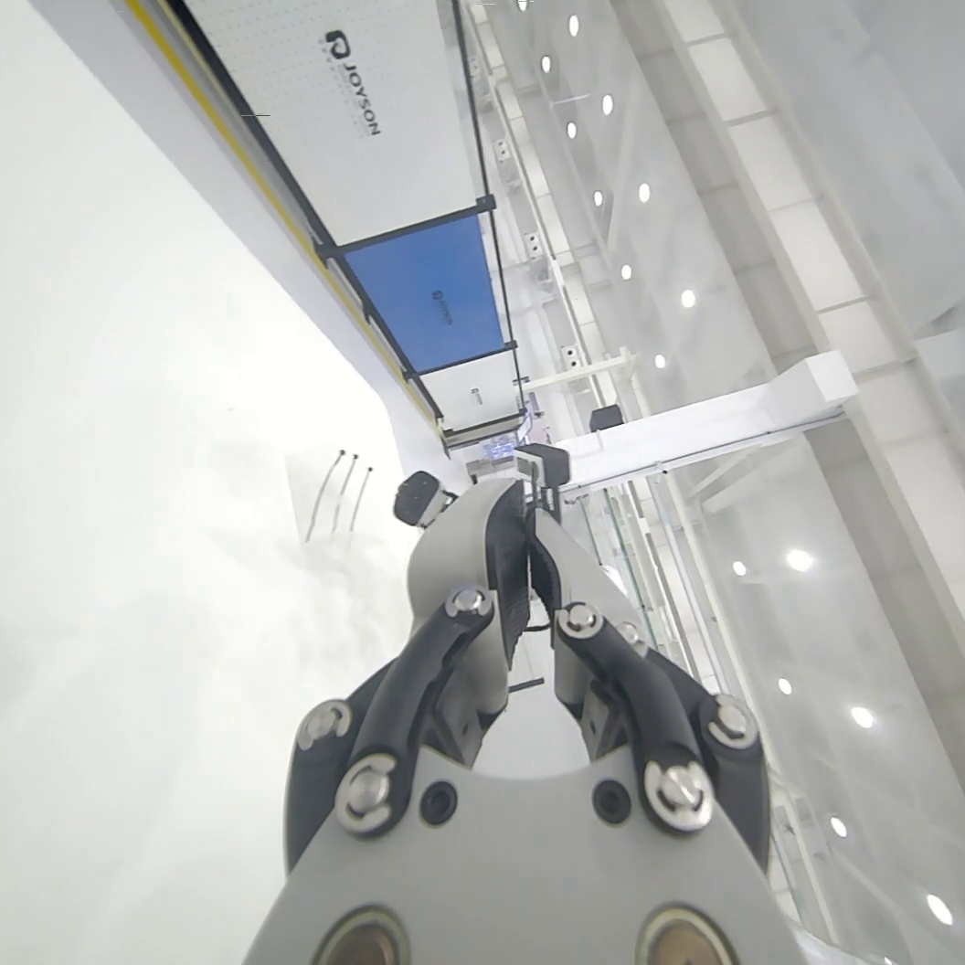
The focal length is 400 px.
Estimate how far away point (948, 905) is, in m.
2.961
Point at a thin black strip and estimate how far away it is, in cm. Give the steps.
Position in the image: (486, 202)
Edge pixels: (343, 253), (494, 201)
Apparent size = √((494 − 343)² + (253 − 201)²) = 160 px
Physical size ≈ 77.0 cm
Depth = focal length × physical size / apparent size = 400 × 77.0 / 160 = 192.5 cm
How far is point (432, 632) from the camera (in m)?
0.083
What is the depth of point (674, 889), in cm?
4.9
